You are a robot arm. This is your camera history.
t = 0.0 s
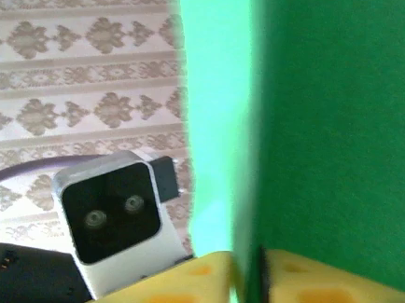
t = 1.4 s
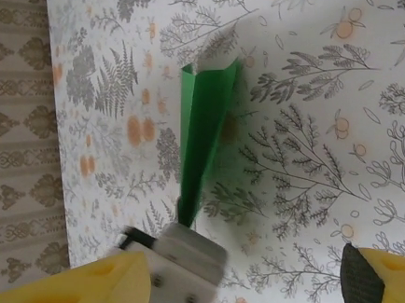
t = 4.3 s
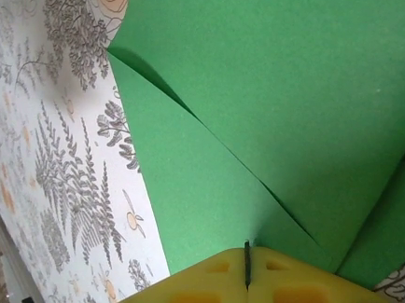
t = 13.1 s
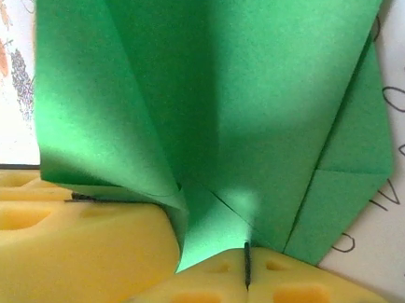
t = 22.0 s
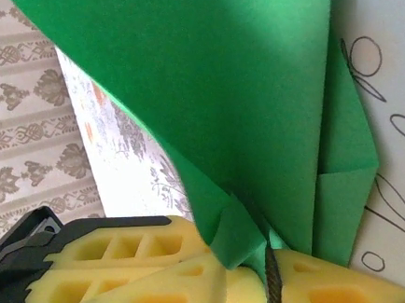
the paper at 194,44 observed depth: 7.4 cm.
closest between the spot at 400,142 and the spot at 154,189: The spot at 400,142.
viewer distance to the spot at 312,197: 7.6 cm.
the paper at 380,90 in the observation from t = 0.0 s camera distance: 11.4 cm.
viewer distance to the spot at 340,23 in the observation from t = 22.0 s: 6.1 cm.
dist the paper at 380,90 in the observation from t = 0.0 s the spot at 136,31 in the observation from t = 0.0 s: 64.4 cm.
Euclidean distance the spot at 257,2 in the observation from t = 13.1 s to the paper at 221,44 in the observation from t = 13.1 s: 1.3 cm.
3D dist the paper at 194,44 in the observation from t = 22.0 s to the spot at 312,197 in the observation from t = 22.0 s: 4.0 cm.
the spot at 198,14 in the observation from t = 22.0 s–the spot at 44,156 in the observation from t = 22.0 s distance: 68.9 cm.
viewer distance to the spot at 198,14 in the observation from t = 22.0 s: 7.2 cm.
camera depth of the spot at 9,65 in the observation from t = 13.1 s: 26.3 cm.
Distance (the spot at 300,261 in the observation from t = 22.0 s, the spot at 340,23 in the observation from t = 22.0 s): 5.2 cm.
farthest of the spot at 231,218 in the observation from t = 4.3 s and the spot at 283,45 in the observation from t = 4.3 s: The spot at 231,218 in the observation from t = 4.3 s.
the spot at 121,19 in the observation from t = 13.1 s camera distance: 7.5 cm.
